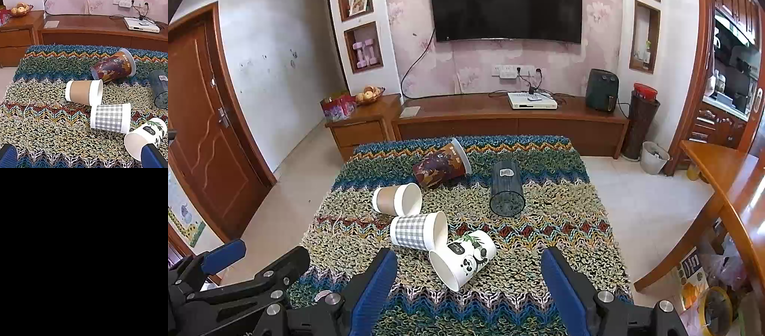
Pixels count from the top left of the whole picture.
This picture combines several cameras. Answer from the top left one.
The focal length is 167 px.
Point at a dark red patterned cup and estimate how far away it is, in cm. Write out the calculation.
Pixel: (113, 68)
Edge pixels: (107, 57), (119, 78)
Size in pixels = sqrt((119 - 107)^2 + (78 - 57)^2) = 24 px
True size ≈ 7.0 cm
Depth = focal length * true size / size in pixels = 167 * 7.0 / 24 = 48.7 cm
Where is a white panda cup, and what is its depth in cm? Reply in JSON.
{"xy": [146, 137], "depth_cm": 29.4}
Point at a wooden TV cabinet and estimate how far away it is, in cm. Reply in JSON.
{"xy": [120, 35], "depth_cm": 138.8}
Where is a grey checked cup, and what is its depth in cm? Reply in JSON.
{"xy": [110, 118], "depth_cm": 34.1}
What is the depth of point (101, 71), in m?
0.450
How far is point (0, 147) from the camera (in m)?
0.356
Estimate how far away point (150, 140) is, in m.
0.291
